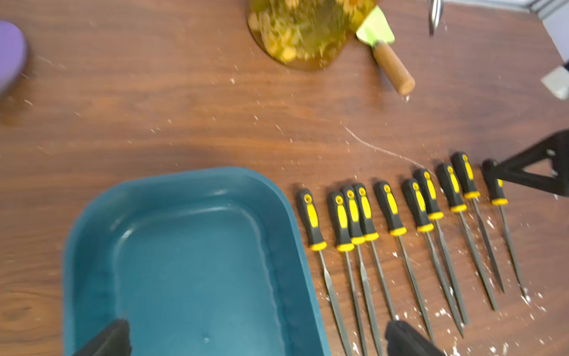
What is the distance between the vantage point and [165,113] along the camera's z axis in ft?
0.91

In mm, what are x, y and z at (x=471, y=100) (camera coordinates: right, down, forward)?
(309, -121, 481)

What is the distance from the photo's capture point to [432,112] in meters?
0.43

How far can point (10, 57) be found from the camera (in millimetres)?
226

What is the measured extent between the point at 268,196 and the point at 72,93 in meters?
0.23

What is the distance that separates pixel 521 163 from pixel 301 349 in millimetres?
352

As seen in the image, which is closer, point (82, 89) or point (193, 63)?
point (82, 89)

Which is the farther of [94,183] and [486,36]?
[486,36]

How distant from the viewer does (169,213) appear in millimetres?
245

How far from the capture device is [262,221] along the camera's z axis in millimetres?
271

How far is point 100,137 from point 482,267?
0.47 meters

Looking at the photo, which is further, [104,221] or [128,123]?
[128,123]

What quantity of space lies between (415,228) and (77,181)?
15.03 inches

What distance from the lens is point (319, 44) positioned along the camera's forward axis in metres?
0.33

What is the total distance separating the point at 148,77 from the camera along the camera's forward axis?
28.4 centimetres

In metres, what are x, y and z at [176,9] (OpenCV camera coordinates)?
(-0.142, -0.206, 0.328)

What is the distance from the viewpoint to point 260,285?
25.6 cm

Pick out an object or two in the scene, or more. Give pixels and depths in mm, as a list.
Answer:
- empty box (90, 246): 185 mm
